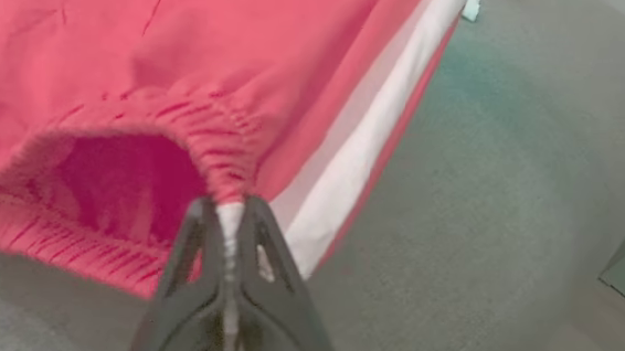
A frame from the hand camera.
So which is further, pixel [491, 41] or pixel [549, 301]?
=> pixel [491, 41]
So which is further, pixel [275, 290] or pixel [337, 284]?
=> pixel [337, 284]
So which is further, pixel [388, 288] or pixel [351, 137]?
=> pixel [388, 288]
